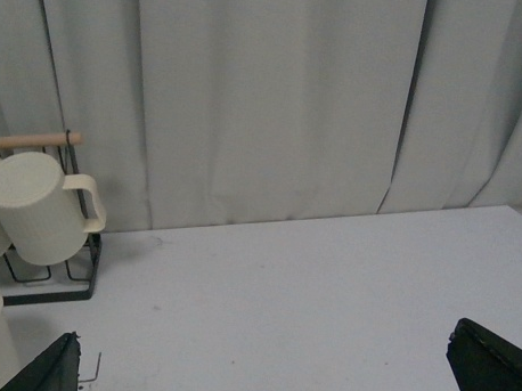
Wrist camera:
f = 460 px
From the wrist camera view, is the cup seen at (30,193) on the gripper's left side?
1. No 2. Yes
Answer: 2
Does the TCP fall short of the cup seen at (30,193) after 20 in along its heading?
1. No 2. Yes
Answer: 1
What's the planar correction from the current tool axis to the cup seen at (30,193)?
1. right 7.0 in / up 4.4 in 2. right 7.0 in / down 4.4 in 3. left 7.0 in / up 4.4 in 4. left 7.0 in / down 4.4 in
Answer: 4
